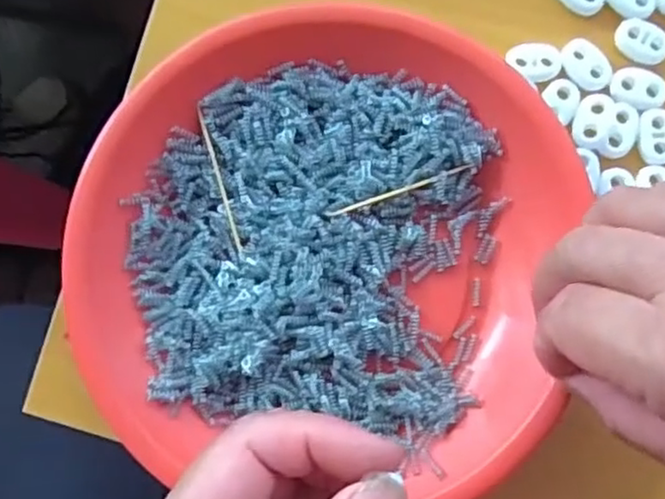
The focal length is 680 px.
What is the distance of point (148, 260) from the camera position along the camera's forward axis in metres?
0.267

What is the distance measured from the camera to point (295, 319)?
262 mm

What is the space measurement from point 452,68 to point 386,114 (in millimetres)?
30

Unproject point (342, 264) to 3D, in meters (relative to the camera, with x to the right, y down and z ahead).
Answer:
(0.004, 0.006, 0.263)

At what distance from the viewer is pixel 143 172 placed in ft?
0.875

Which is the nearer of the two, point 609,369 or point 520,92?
point 609,369

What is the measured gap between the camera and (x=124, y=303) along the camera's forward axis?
10.21 inches

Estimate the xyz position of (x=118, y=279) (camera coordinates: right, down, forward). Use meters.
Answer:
(-0.081, 0.012, 0.260)

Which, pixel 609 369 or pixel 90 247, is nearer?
pixel 609 369

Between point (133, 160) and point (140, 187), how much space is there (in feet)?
0.035

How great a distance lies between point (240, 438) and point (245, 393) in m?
0.089

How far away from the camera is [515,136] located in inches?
10.05

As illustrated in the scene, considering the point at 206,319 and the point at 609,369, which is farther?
the point at 206,319

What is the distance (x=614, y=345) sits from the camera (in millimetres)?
177

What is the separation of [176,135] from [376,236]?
0.088 m

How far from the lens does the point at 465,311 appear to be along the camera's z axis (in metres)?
0.269

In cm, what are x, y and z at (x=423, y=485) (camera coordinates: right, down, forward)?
(3.3, 8.6, 24.3)

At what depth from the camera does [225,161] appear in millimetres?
269

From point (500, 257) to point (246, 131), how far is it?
11.2 cm

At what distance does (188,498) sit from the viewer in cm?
17.1

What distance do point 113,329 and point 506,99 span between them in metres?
0.170
